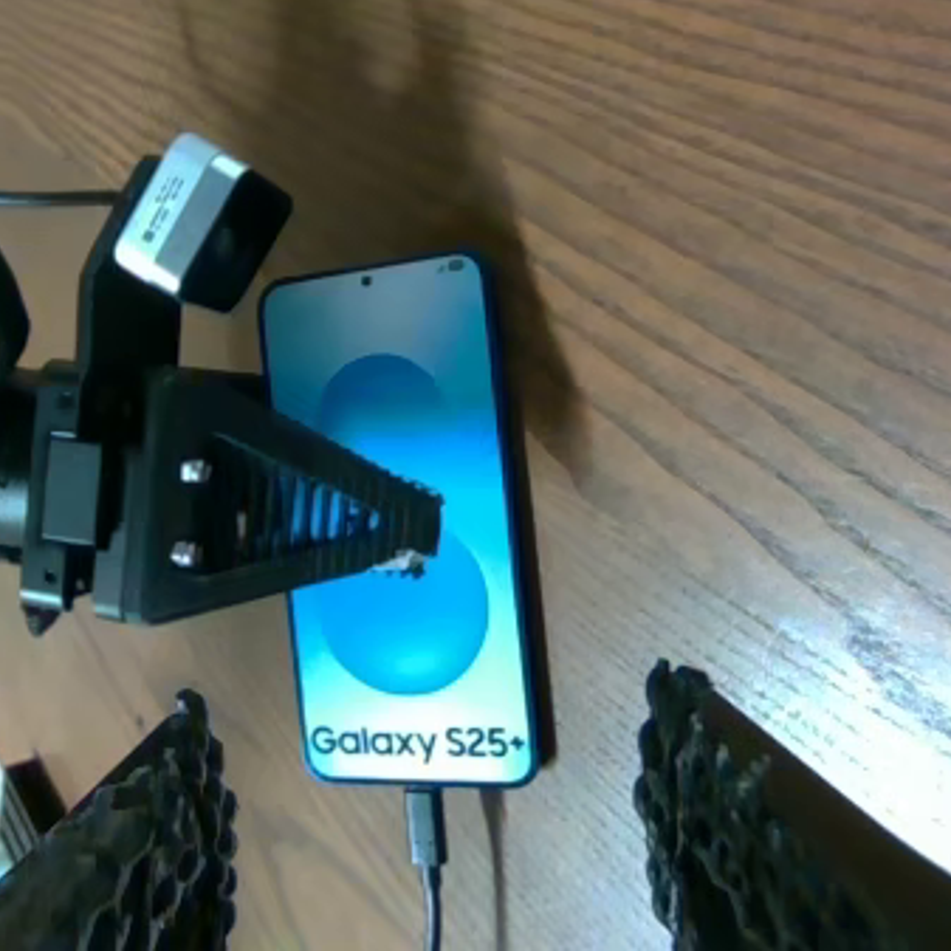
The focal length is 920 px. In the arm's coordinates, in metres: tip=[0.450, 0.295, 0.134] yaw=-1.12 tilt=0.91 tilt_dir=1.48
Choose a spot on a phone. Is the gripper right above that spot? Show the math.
Phone: at (376, 334)
Going straight down, the gripper lands at: (907, 607)
Error right in the picture ≈ -0.139 m
Error up in the picture ≈ 0.064 m
Picture right, in the arm's axes = (cos(yaw), sin(yaw)) = (cos(-1.12), sin(-1.12)) = (0.436, -0.900)
Picture up, in the arm's axes = (-sin(yaw), cos(yaw)) = (0.900, 0.436)
Move = error right × picture right + error up × picture up = -0.139 × (0.436, -0.900) + 0.064 × (0.900, 0.436) = (-0.003, 0.153) m
New position = tip + move = (0.450, 0.295) + (-0.003, 0.153) = (0.447, 0.448) m
Distance to move = √((-0.003)² + 0.153²) = 0.153 m
Lined up (within 0.02 m)? 0.153 ≥ 0.02, so no
